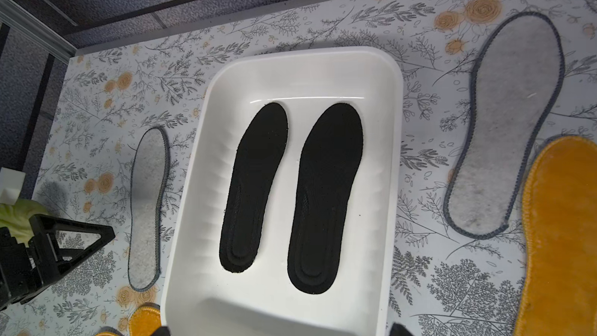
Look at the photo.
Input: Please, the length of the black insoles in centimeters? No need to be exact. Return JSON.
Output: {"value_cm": 23}
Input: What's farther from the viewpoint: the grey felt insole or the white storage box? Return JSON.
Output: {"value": "grey felt insole"}
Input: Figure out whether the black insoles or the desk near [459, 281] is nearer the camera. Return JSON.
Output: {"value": "desk"}
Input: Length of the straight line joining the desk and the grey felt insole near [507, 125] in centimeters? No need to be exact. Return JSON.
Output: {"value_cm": 17}
